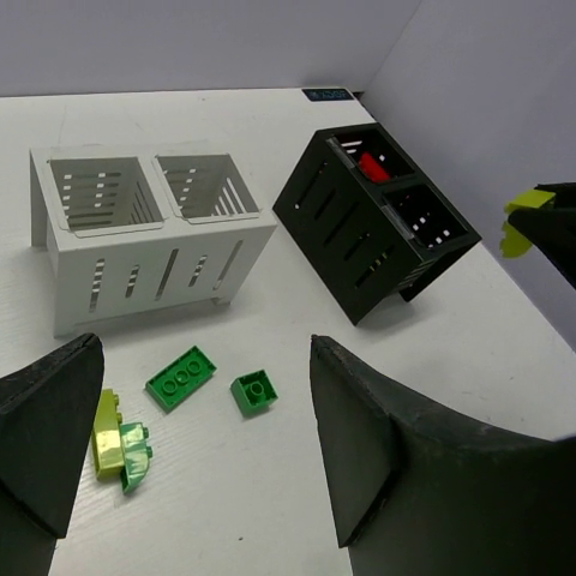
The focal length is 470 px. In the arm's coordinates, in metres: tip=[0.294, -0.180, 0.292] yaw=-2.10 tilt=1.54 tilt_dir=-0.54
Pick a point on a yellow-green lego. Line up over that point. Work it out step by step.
Yellow-green lego: pixel (106, 435)
Spot straight below the gripper: (98, 522)
Error right in the picture ≈ -0.006 m
Error up in the picture ≈ 0.056 m
Picture right, in the arm's axes = (cos(yaw), sin(yaw)) = (cos(-2.10), sin(-2.10)) = (-0.505, -0.863)
Picture up, in the arm's axes = (-sin(yaw), cos(yaw)) = (0.863, -0.505)
Move = error right * picture right + error up * picture up = -0.006 * (-0.505, -0.863) + 0.056 * (0.863, -0.505) = (0.051, -0.023) m
Goal = tip + move = (0.294, -0.180) + (0.051, -0.023) = (0.345, -0.203) m
Length of the move = sqrt(0.051^2 + (-0.023)^2) = 0.056 m
Lined up before the move (within 0.02 m)? 0.056 >= 0.02, so no
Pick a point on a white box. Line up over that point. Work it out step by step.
White box: pixel (143, 227)
Spot straight below the gripper: (98, 522)
Error right in the picture ≈ -0.011 m (measured in the arm's xy plane; from this camera angle, the point appears right of the landing spot)
Error up in the picture ≈ 0.183 m
Picture right, in the arm's axes = (cos(yaw), sin(yaw)) = (cos(-2.10), sin(-2.10)) = (-0.505, -0.863)
Picture up, in the arm's axes = (-sin(yaw), cos(yaw)) = (0.863, -0.505)
Move = error right * picture right + error up * picture up = -0.011 * (-0.505, -0.863) + 0.183 * (0.863, -0.505) = (0.163, -0.083) m
Goal = tip + move = (0.294, -0.180) + (0.163, -0.083) = (0.457, -0.263) m
Length of the move = sqrt(0.163^2 + (-0.083)^2) = 0.183 m
Lined up before the move (within 0.02 m)? 0.183 >= 0.02, so no
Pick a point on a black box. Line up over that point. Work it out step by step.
Black box: pixel (370, 221)
Spot straight below the gripper: (98, 522)
Error right in the picture ≈ 0.220 m
Error up in the picture ≈ 0.279 m
Picture right, in the arm's axes = (cos(yaw), sin(yaw)) = (cos(-2.10), sin(-2.10)) = (-0.505, -0.863)
Picture up, in the arm's axes = (-sin(yaw), cos(yaw)) = (0.863, -0.505)
Move = error right * picture right + error up * picture up = 0.220 * (-0.505, -0.863) + 0.279 * (0.863, -0.505) = (0.130, -0.331) m
Goal = tip + move = (0.294, -0.180) + (0.130, -0.331) = (0.424, -0.511) m
Length of the move = sqrt(0.130^2 + (-0.331)^2) = 0.356 m
Lined up before the move (within 0.02 m)? 0.356 >= 0.02, so no
